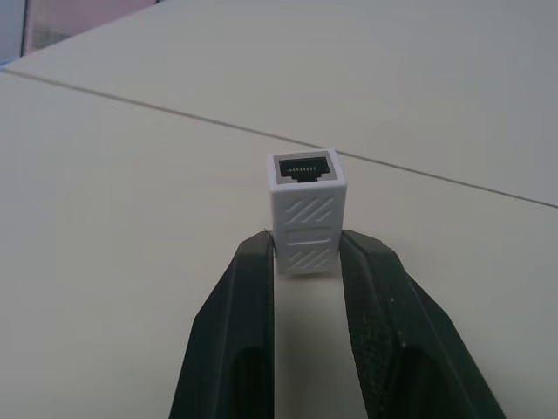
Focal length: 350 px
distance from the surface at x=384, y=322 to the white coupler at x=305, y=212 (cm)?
3.7 cm.
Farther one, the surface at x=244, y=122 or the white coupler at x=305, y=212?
The surface at x=244, y=122.
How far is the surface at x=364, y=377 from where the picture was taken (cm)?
7.3 cm.
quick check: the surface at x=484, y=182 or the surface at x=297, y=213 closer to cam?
The surface at x=297, y=213.
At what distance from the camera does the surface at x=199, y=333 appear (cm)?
6.3 cm.
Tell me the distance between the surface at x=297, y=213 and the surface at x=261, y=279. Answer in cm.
2.7 cm.
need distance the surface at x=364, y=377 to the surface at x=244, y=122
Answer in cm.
14.5 cm.
